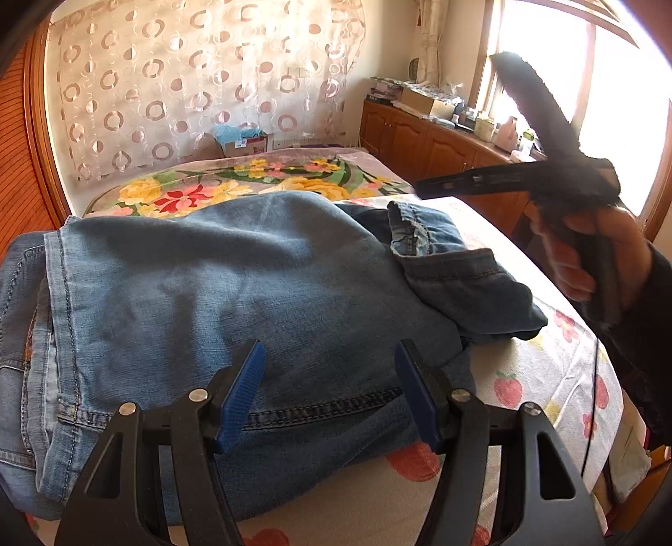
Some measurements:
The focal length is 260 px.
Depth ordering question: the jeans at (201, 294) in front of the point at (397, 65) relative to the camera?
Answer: Yes.
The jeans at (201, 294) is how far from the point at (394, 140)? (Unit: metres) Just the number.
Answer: 1.85
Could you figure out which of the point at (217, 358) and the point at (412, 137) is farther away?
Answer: point at (412, 137)
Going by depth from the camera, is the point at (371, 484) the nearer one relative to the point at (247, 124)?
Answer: Yes.
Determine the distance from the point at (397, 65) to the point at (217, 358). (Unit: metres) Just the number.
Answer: 2.39
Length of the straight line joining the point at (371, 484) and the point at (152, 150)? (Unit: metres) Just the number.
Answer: 1.98
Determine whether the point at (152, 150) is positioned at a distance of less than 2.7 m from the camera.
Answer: Yes.
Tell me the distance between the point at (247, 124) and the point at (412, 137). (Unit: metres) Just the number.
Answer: 1.13
